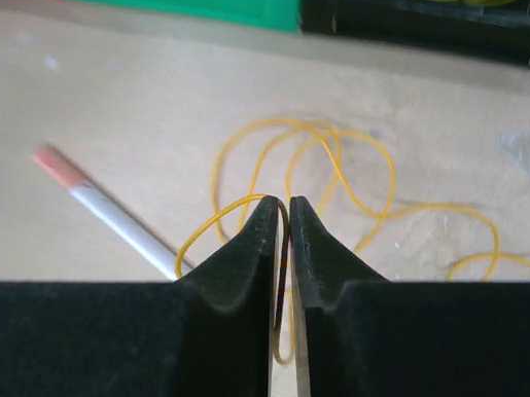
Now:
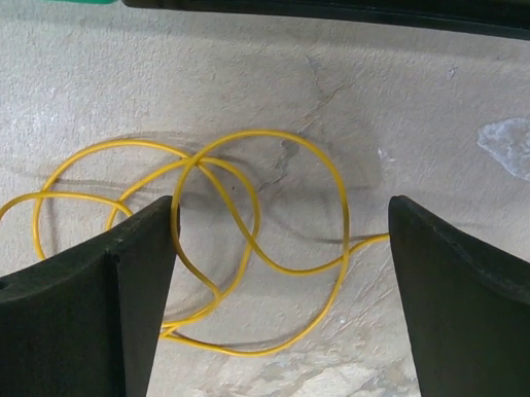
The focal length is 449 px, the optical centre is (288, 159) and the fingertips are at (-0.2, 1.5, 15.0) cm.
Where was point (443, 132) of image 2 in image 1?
[472, 136]
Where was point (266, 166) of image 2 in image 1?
[358, 146]
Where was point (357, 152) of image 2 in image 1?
[415, 144]
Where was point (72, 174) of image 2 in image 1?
[242, 142]
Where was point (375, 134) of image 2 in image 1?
[427, 133]
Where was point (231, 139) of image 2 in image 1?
[338, 128]
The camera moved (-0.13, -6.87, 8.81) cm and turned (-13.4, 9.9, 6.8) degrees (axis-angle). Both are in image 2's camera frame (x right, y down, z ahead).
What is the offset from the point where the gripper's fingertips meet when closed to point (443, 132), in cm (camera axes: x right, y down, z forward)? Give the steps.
Same point in image 1: (472, 136)
Lens distortion: small
With the camera's turn undone = (472, 136) rotated by (13.4, -9.9, -6.8) degrees = (382, 14)
Shift in y = 14 − 132 = -118 px
Pixels from centre = 14 − 159 = -145 px
Depth = (focal length × move down − pixels from centre × move ahead) ÷ shift = (449 × (-6.87) − (-145) × 8.81) ÷ (-118) = (-3084.63 − (-1277.45)) ÷ (-118) = -1807.18 ÷ (-118) = 15.3 cm
Right of the camera = (x − centre x) × depth ÷ focal length = (443 − 288) × 15.3 ÷ 449 = 5.3 cm
Down from the camera = (y − centre y) × depth ÷ focal length = (132 − 159) × 15.3 ÷ 449 = -0.9 cm
From the fingertips = (right, down, depth) − fingertips = (5.3, -0.9, 15.3) − (-0.2, 1.5, 15.0) = (5.5, -2.4, 0.3) cm
Would closing now pinch that exact spot? no
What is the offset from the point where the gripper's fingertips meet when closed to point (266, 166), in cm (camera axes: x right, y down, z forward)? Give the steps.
Same point in image 1: (358, 146)
Lens distortion: small
With the camera's turn undone = (358, 146) rotated by (13.4, -9.9, -6.8) degrees = (272, 35)
Shift in y = 35 − 166 = -131 px
Pixels from centre = 35 − 159 = -124 px
Depth = (focal length × move down − pixels from centre × move ahead) ÷ shift = (449 × (-6.87) − (-124) × 8.81) ÷ (-131) = (-3084.63 − (-1092.44)) ÷ (-131) = -1992.19 ÷ (-131) = 15.2 cm
Right of the camera = (x − centre x) × depth ÷ focal length = (266 − 288) × 15.2 ÷ 449 = -0.7 cm
Down from the camera = (y − centre y) × depth ÷ focal length = (166 − 159) × 15.2 ÷ 449 = 0.2 cm
From the fingertips = (right, down, depth) − fingertips = (-0.7, 0.2, 15.2) − (-0.2, 1.5, 15.0) = (-0.5, -1.3, 0.2) cm
Would closing now pinch that exact spot? maybe
